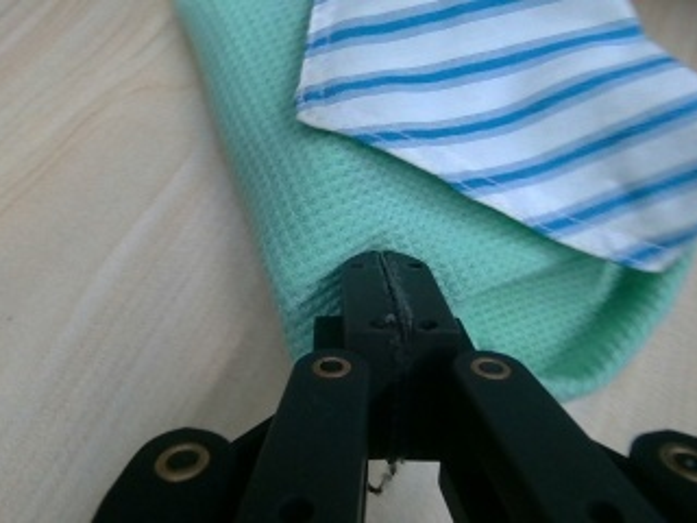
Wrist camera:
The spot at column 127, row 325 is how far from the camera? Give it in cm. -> Approx. 11.3 cm
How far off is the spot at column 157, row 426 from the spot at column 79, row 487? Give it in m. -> Approx. 0.020 m
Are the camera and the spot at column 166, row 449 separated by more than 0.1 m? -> Nope
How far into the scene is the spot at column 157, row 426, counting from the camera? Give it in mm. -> Approx. 107 mm
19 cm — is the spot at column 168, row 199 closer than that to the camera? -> Yep
